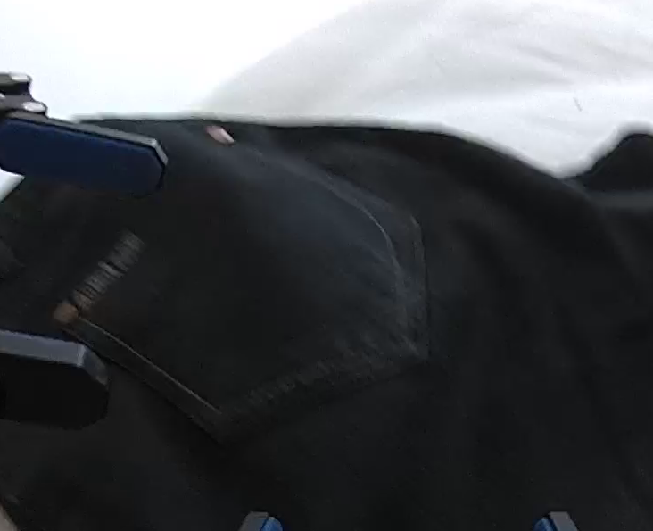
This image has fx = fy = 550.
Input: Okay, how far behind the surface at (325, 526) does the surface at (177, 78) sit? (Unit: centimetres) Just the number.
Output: 98.4
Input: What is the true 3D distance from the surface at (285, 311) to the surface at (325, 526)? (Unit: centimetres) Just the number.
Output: 7.2
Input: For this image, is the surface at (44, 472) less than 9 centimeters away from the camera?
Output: no
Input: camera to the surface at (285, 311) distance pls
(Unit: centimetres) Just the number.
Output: 18.3
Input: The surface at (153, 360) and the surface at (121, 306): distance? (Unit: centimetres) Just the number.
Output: 3.0
